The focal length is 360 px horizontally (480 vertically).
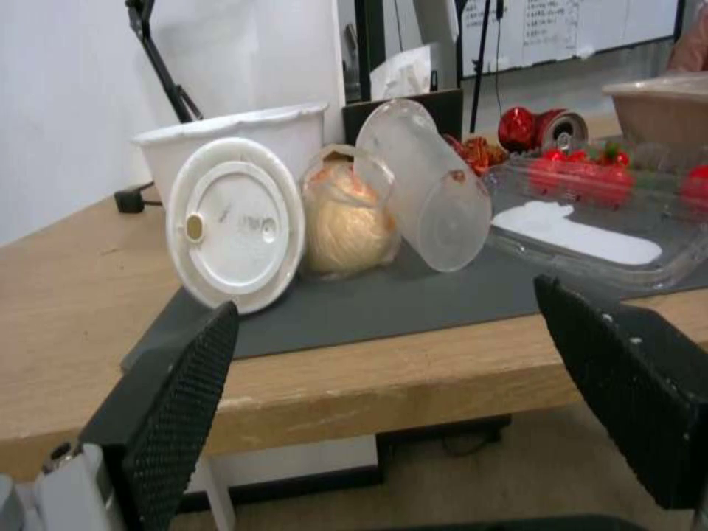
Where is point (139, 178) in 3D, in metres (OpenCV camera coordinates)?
(-0.470, -0.156, 0.782)

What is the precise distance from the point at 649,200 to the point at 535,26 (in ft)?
8.56

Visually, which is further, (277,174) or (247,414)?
(277,174)

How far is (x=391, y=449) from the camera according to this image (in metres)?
1.15

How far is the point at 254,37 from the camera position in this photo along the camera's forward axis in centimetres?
70.4

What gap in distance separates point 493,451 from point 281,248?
1.07 metres

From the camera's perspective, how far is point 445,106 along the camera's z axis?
26.59 inches

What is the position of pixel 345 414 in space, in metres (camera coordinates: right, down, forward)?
(-0.004, 0.053, 0.181)

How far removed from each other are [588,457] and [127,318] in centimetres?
122.0

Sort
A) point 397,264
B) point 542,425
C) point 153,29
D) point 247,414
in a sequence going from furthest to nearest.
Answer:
point 542,425, point 153,29, point 397,264, point 247,414

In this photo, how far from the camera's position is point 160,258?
1.234ft

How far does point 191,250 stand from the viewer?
22.3 centimetres

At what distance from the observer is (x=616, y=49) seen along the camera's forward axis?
246.6cm

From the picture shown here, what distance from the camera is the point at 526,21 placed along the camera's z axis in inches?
93.01

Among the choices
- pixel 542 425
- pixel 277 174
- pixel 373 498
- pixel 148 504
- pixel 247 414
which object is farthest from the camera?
pixel 542 425

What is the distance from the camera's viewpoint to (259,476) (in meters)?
1.03

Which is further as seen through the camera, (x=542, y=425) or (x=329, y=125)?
(x=542, y=425)

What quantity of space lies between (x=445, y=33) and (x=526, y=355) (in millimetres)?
1286

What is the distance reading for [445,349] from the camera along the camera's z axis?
0.19 metres

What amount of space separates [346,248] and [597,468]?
43.77 inches

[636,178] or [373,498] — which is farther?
[373,498]

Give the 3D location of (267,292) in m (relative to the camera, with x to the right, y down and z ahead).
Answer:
(-0.058, 0.010, 0.242)

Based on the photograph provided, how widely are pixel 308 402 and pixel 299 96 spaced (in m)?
0.63
